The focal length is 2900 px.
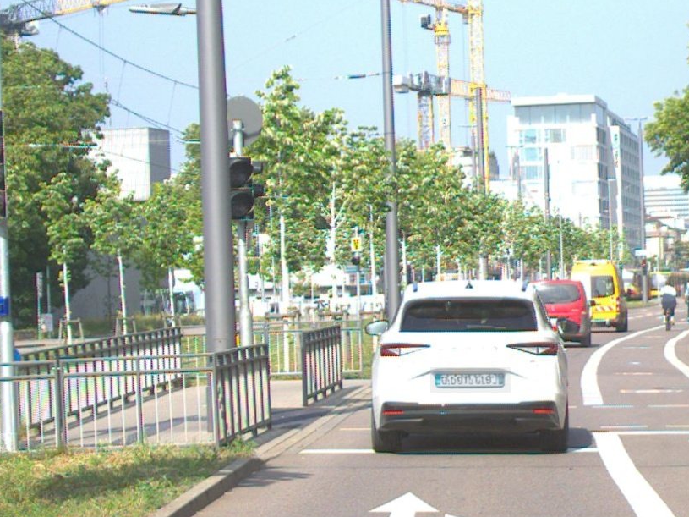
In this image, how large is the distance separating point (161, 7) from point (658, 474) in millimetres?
10125

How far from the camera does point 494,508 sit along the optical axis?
64.6 feet

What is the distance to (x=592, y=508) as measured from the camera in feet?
65.8

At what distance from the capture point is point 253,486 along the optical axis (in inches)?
874

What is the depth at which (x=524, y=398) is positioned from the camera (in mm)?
25545

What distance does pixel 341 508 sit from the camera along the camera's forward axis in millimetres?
19668

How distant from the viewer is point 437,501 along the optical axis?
67.4 feet

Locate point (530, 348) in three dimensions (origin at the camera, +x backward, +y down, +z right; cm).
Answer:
(-2561, 79, 165)

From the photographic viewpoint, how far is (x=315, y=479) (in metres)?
23.2

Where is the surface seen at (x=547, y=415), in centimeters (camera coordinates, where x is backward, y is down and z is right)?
(-2570, 138, 180)

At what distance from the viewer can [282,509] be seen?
1965cm

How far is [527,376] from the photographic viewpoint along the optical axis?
25630 mm

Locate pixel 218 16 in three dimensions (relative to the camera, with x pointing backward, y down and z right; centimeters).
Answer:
(-3136, -258, -135)
